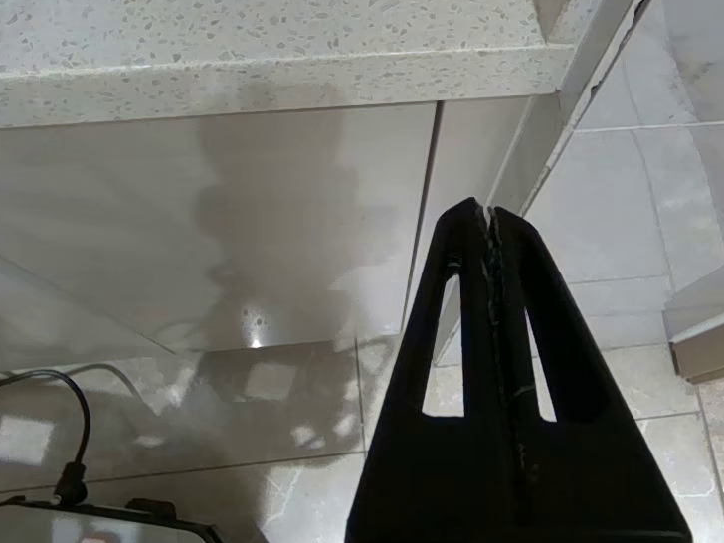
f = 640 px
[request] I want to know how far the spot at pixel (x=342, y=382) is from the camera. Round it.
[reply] Approx. 108 centimeters.
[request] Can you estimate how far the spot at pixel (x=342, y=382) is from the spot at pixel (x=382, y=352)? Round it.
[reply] Approx. 8 centimeters.
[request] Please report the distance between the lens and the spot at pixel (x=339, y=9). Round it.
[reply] Approx. 29 centimeters.
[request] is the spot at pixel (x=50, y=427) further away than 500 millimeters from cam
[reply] Yes.
